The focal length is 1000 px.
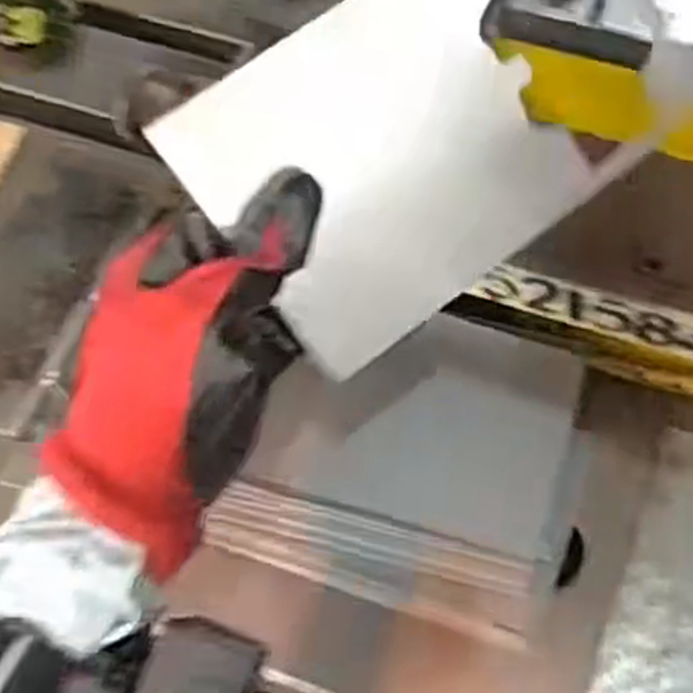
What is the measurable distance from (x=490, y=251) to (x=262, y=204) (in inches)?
3.80

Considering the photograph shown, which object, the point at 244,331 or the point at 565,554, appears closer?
the point at 244,331

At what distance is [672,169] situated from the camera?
53.3 cm

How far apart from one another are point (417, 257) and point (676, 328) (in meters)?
0.198

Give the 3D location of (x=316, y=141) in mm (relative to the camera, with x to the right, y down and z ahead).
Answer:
(-10, -75, 369)

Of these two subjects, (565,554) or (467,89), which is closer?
(467,89)

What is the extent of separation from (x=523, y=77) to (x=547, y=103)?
6.81 inches

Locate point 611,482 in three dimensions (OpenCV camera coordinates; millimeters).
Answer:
(158, 80, 597)

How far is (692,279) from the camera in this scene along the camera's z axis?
1.762 ft

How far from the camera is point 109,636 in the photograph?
34.1 centimetres

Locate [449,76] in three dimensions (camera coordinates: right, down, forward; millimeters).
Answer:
(38, -102, 368)

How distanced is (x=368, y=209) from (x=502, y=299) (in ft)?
0.700

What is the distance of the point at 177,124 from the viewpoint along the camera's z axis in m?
0.351

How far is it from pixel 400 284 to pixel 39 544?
14.7 centimetres

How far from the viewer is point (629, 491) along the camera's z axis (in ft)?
1.945

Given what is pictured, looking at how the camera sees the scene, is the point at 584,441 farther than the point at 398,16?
Yes

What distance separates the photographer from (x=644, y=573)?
0.579 meters

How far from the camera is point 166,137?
1.153ft

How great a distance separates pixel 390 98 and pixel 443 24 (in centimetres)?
3.4

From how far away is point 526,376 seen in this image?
0.650 metres

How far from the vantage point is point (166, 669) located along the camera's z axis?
13.03 inches
